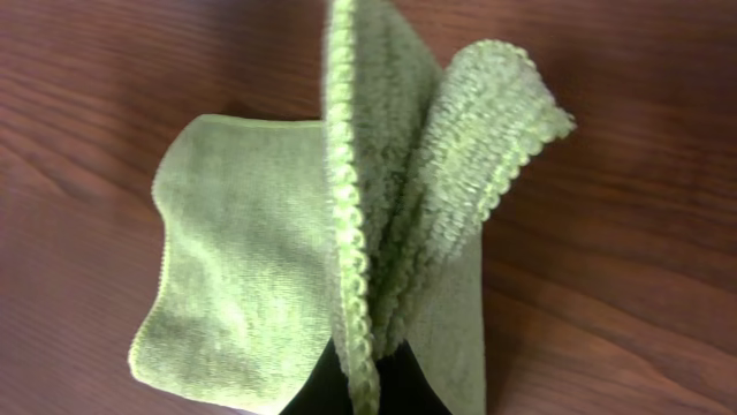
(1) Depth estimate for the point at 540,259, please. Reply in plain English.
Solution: Roughly 17.5 centimeters.
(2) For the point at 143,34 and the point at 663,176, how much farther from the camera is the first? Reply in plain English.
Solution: The point at 143,34 is farther by 8.0 centimeters.
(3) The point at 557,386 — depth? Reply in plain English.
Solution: Roughly 16.6 centimeters.
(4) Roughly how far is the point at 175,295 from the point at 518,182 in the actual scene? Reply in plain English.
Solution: It's about 19.3 centimeters.
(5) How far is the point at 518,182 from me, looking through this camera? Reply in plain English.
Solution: Looks like 18.2 centimeters.
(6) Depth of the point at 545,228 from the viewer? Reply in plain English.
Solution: I'd say 17.7 centimeters.
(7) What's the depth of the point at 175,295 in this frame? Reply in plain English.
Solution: Depth: 20.7 centimeters.
